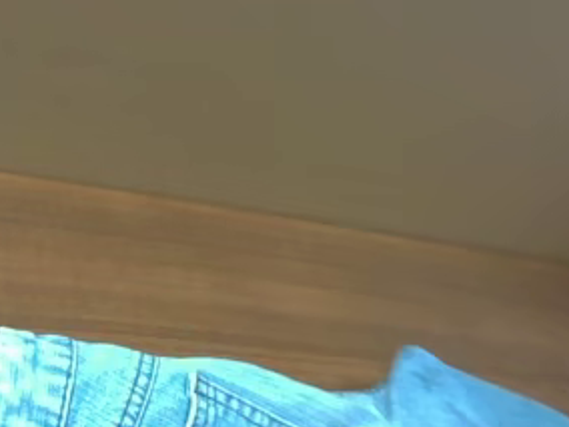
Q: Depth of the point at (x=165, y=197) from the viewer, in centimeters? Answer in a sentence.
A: The camera is 62.6 centimeters from the point at (x=165, y=197).
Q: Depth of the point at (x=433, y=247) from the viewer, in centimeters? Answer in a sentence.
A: The camera is 72.8 centimeters from the point at (x=433, y=247).
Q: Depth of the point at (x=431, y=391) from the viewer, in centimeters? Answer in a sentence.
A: The camera is 46.6 centimeters from the point at (x=431, y=391).
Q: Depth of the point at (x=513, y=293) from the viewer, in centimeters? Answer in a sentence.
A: The camera is 68.2 centimeters from the point at (x=513, y=293).
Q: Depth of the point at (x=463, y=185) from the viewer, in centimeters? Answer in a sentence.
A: The camera is 71.1 centimeters from the point at (x=463, y=185).
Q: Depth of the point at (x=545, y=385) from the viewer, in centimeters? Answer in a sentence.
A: The camera is 53.3 centimeters from the point at (x=545, y=385).
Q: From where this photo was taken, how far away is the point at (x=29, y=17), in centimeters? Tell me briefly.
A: Somewhere near 50.5 centimeters.
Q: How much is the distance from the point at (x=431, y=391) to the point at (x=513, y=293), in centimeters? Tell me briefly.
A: Somewhere around 24.9 centimeters.
